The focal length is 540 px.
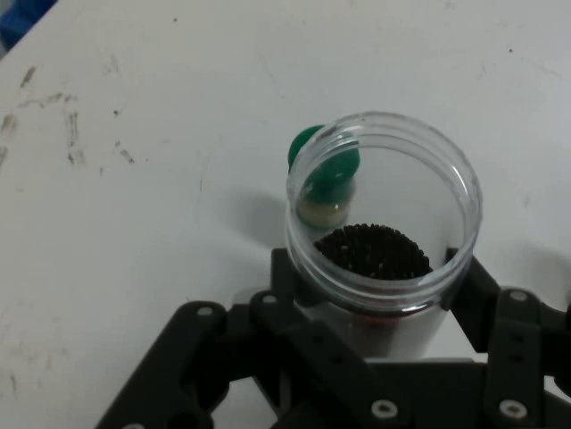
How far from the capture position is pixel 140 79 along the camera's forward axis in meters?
0.439

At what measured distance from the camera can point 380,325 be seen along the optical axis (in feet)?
0.543

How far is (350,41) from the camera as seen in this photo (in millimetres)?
464

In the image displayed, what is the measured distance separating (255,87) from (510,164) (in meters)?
0.203

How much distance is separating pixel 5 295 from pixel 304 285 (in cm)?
25.1

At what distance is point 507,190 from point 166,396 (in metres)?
0.333

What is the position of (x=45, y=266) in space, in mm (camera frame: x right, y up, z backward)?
(-156, -34, -352)

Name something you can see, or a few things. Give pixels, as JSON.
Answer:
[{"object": "jar", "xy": [384, 214]}]

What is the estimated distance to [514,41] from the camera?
0.464 m

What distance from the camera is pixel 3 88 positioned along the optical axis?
0.434 meters

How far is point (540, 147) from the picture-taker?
0.403 meters

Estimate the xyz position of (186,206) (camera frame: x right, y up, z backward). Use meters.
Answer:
(-0.069, 0.005, -0.376)

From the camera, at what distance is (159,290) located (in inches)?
13.53

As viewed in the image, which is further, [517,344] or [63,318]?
[63,318]

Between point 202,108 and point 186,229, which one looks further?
point 202,108

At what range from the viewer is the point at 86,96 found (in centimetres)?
43.0

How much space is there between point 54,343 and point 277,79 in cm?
25.6

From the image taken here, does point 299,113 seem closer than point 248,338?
No
